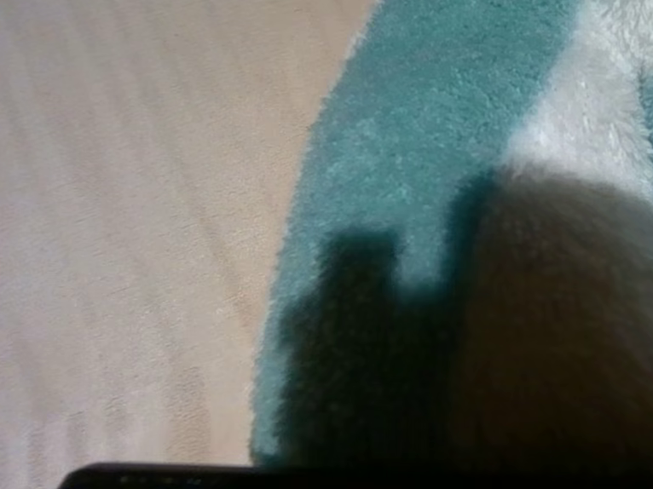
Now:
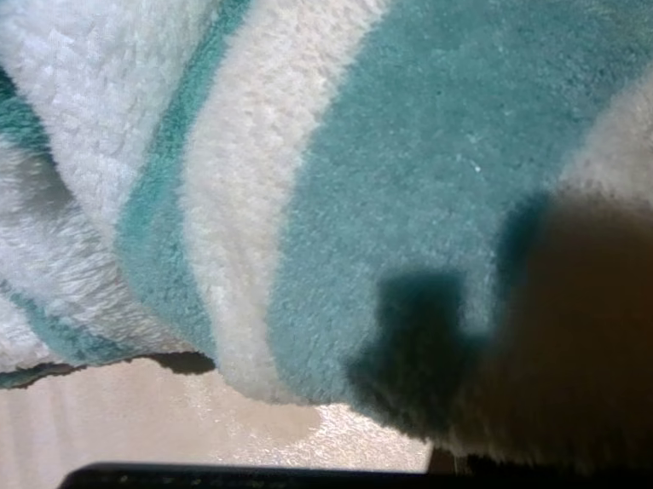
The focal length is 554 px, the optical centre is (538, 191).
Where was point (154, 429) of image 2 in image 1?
out of view
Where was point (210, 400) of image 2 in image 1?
out of view
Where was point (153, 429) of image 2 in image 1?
out of view
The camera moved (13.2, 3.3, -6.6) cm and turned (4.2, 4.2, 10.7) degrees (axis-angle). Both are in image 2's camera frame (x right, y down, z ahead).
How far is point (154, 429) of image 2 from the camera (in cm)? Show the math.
In image 1: out of view, so can't triangulate
Depth ≈ 15.8 cm
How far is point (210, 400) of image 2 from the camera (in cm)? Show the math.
In image 1: out of view, so can't triangulate
Depth ≈ 16.2 cm
